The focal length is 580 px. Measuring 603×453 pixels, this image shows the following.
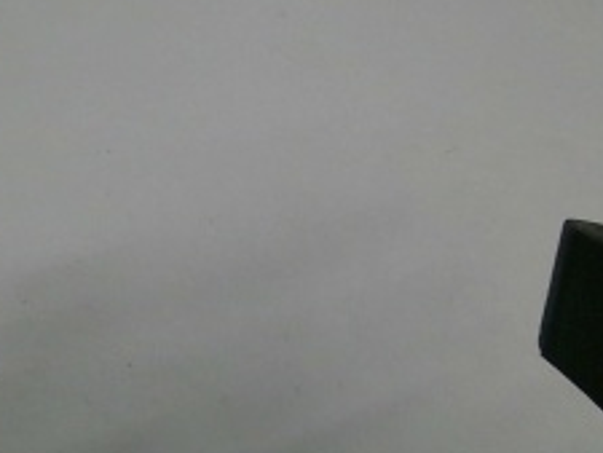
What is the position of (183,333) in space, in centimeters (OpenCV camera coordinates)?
(-2.9, 2.6, 13.8)

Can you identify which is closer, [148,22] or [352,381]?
[352,381]

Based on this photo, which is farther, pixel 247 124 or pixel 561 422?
pixel 247 124

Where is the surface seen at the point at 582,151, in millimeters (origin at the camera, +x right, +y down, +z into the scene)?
(95, -25, 211)

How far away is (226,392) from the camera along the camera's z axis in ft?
0.44

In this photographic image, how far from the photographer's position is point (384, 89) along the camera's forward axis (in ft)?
0.67

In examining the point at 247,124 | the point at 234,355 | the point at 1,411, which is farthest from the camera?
the point at 247,124

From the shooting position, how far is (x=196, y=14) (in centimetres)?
20.5

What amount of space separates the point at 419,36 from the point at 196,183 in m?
0.11

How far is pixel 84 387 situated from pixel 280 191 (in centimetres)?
7.7

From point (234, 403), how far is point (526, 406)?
74 mm

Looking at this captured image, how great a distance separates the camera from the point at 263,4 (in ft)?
0.71

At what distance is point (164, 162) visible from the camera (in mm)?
165

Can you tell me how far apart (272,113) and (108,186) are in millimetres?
59

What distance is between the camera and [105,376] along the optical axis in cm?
12.8

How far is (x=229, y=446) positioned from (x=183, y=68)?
0.394 feet

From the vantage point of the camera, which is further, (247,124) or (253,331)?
(247,124)

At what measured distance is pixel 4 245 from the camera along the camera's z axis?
139 millimetres

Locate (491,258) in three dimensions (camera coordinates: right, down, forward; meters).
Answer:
(0.054, 0.009, 0.175)

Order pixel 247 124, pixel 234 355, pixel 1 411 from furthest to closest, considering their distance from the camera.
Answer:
pixel 247 124, pixel 234 355, pixel 1 411

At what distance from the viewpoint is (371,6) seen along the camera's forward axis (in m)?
0.23

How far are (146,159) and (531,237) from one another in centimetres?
11.7

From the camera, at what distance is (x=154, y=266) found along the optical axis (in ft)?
0.48
